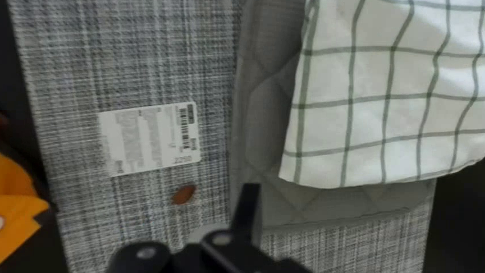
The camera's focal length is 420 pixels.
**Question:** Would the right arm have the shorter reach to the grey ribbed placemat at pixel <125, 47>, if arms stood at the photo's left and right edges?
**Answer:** No

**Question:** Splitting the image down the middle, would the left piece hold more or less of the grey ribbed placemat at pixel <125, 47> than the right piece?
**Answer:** More

